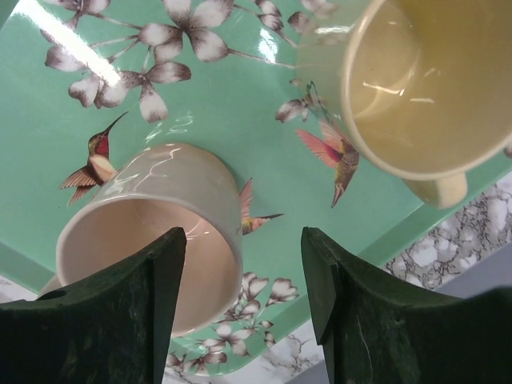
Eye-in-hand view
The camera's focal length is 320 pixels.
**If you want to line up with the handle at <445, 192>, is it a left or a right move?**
right

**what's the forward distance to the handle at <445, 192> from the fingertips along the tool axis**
1.2 cm

